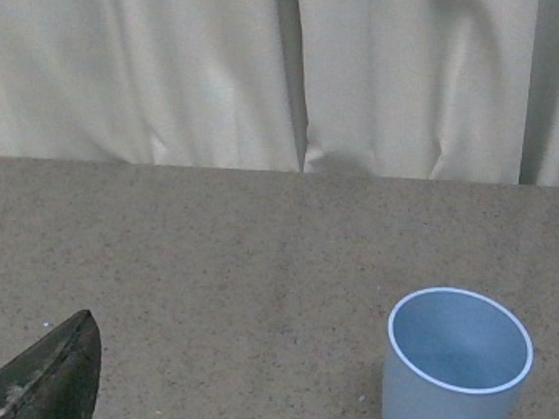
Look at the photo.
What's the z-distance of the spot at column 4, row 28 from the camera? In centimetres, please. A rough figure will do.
61 cm
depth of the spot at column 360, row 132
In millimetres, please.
645 mm
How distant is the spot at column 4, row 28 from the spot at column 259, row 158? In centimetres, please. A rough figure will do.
27 cm
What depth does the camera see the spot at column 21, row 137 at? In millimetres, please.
685 mm
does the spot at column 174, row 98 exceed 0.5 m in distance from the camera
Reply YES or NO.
YES
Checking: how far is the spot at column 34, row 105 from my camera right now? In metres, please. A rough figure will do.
0.66 m
